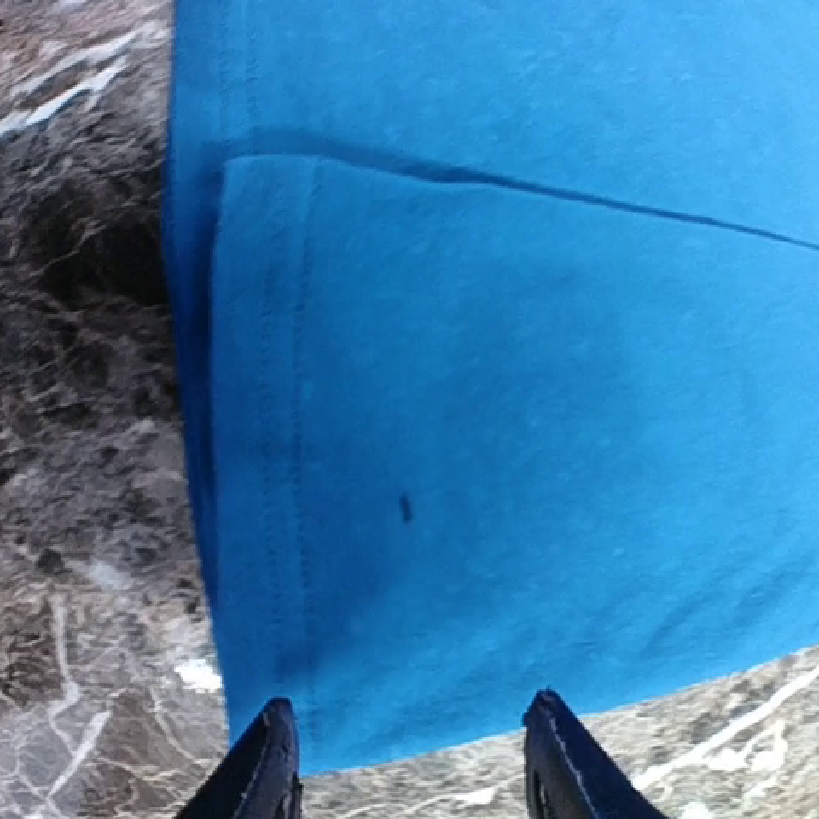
Measured only along the gripper's pointing direction, how far away from the fingertips is the blue cloth seen at (x=569, y=316)? Only counting the approach direction, the blue cloth seen at (x=569, y=316) is forward of the fingertip plane by 6.3 centimetres.
Measure the sideways offset of the blue cloth seen at (x=569, y=316) from the jaws. Centering the tool tip on the blue cloth seen at (x=569, y=316) calls for a sideways translation of 3.5 centimetres right.
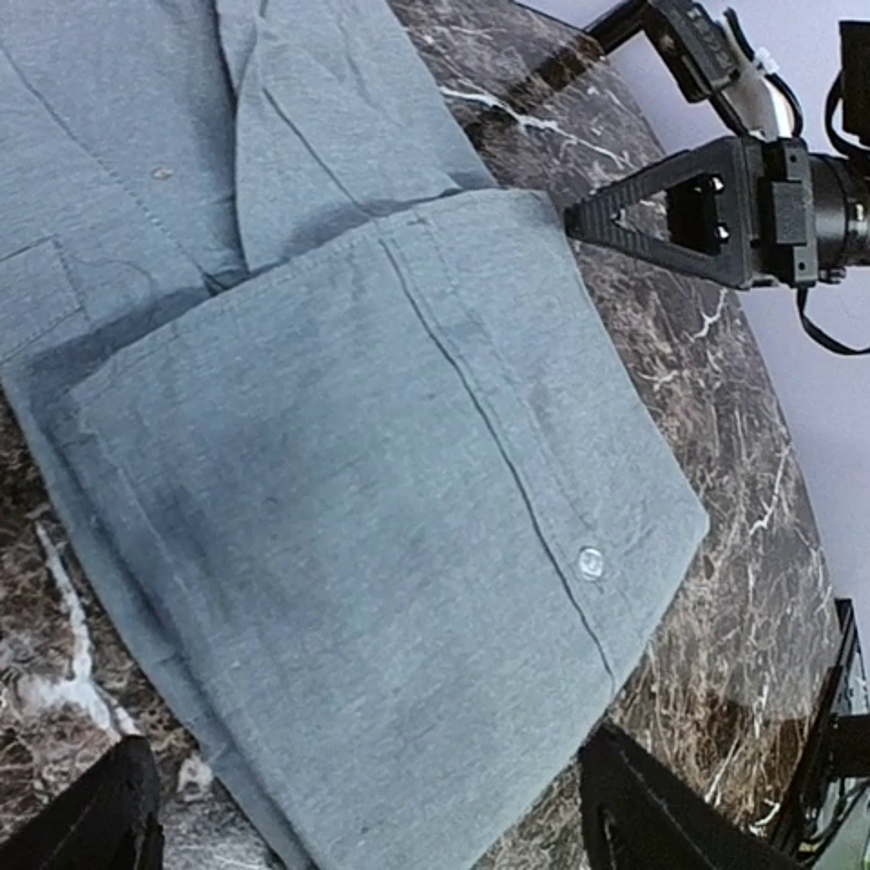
Measured only along the gripper's pointing direction, how far away from the fingertips is the cloth seen at (x=379, y=508)? Only counting the approach direction, the cloth seen at (x=379, y=508) is forward of the fingertip plane by 9.5 centimetres.
Measure the sideways offset of the button seen at (x=588, y=557) from the jaws. Centering the tool tip on the button seen at (x=588, y=557) calls for a sideways translation of 8.5 centimetres right.
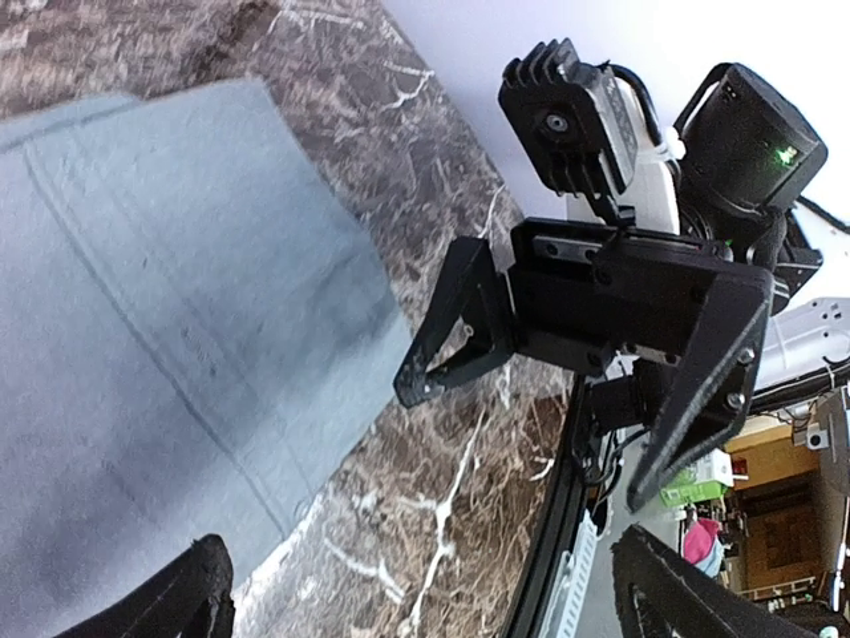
Measured only along the gripper's pointing direction, how far away from the fingertips is the cloth seen at (x=205, y=338)? Only counting the approach direction, the cloth seen at (x=205, y=338) is forward of the fingertip plane by 12.1 centimetres.
Measure the sideways offset of the cloth seen at (x=205, y=338) from the jaws. Centering the tool tip on the cloth seen at (x=205, y=338) calls for a sideways translation of 10.4 centimetres left.
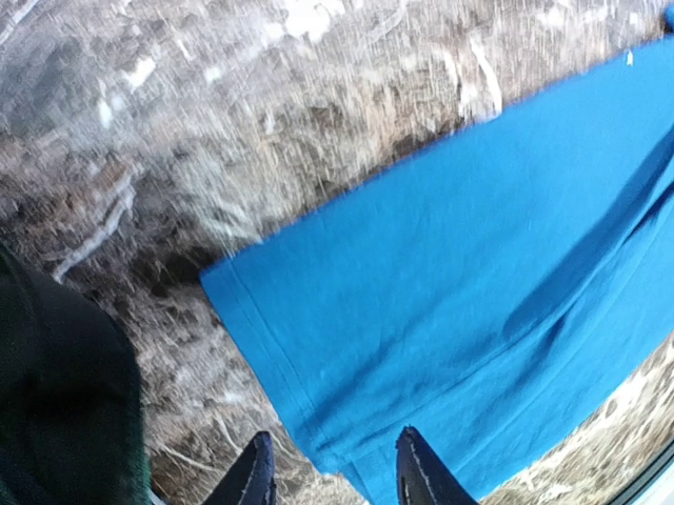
Measured only along the gripper's pointing direction, how far away from the fingertips is the blue cloth seen at (x=471, y=299)? Only counting the approach direction, the blue cloth seen at (x=471, y=299) is forward of the fingertip plane by 9.5 centimetres.
Measure the sideways offset of the blue cloth seen at (x=471, y=299) from the jaws. Centering the tool tip on the blue cloth seen at (x=471, y=299) calls for a sideways translation of 7.4 centimetres right.
